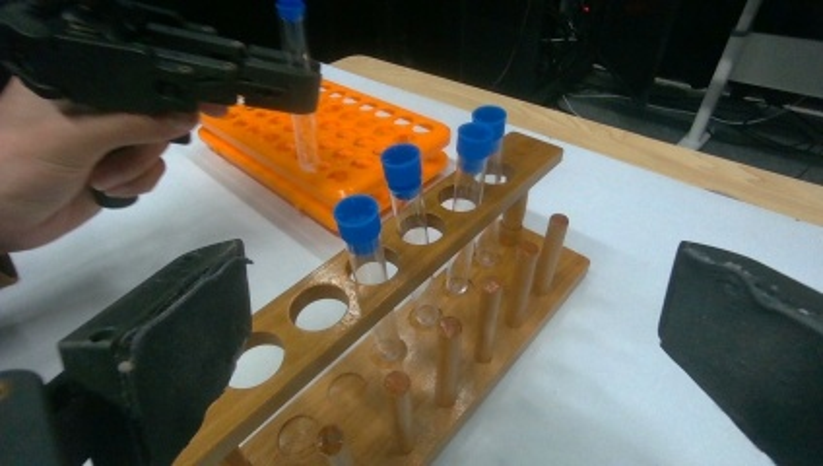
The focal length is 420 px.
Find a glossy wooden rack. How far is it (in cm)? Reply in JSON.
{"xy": [253, 418], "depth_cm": 13.4}
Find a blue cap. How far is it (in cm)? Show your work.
Location: (400, 156)
Opposite edges: (400, 144), (400, 197)
Size in the image = 197 - 144 = 53 px
True size ~ 2.1 cm
Distance = focal length * true size / size in the image = 420 * 2.1 / 53 = 16.6 cm
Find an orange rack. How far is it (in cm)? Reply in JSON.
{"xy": [363, 123], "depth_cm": 36.4}
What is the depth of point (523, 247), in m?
0.202
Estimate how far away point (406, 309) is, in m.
0.249
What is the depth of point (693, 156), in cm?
41.7
